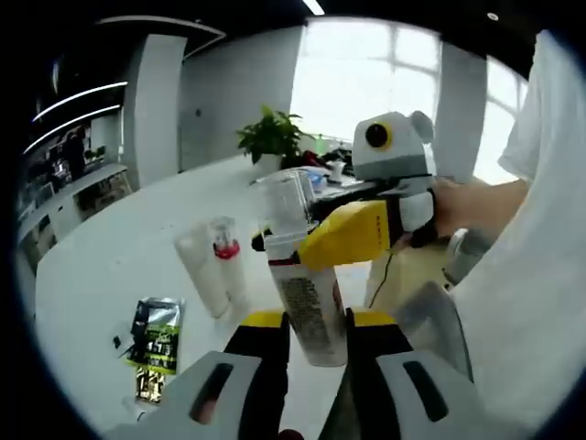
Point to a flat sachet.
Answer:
(156, 335)

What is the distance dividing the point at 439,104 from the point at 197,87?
332.2cm

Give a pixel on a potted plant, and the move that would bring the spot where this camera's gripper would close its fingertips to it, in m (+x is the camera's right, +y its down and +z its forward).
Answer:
(270, 137), offset (-0.185, -0.457, 0.695)

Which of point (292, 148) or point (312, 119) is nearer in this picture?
point (292, 148)

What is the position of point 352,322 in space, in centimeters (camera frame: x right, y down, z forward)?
(2.1, 4.9, 8.9)

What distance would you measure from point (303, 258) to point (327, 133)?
7.419 ft

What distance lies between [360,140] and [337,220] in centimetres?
12.4

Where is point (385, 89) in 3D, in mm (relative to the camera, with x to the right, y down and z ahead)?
(808, -1476, 1603)

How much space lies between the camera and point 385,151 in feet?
0.503

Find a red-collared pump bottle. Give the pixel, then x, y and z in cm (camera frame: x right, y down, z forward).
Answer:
[226, 261], at (-12.1, 5.1, 25.7)

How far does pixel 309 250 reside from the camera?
74 mm

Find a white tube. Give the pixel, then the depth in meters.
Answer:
(203, 270), 0.214 meters

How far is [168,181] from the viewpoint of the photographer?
856 millimetres

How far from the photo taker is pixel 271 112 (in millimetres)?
876

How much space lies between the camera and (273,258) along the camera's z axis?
84 millimetres

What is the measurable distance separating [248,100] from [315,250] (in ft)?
8.961

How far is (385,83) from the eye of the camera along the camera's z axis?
1.569 meters

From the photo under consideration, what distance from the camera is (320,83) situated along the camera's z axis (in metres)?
1.788

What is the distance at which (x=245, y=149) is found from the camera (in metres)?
0.908

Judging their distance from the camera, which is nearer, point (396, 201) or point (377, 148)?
point (396, 201)
